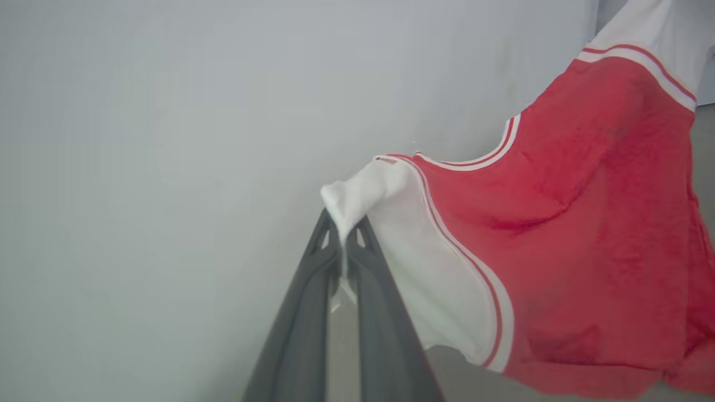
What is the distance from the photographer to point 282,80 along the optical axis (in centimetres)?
42.7

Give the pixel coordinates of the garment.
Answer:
[586,223]

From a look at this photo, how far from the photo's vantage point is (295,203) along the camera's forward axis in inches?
20.64

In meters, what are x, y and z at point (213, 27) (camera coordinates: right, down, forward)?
(-0.190, -0.221, 0.359)

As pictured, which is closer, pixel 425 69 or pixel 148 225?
pixel 148 225

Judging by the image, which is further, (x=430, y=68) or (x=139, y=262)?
(x=430, y=68)

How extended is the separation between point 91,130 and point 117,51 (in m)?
0.107

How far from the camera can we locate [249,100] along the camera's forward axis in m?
0.417

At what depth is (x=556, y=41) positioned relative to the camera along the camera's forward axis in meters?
0.676

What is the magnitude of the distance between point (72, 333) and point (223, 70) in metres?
0.505

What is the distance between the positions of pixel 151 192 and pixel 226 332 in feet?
1.139

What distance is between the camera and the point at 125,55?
0.329m

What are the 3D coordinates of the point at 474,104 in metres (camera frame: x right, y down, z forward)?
(0.279, -0.205, 0.635)

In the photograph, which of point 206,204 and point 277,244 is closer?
point 206,204

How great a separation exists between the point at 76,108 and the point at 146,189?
0.131m

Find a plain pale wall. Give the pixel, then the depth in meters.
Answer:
(168,140), 0.388 meters

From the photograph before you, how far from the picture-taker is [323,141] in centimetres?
49.9

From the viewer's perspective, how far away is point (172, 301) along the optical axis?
489 mm

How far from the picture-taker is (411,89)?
540 millimetres
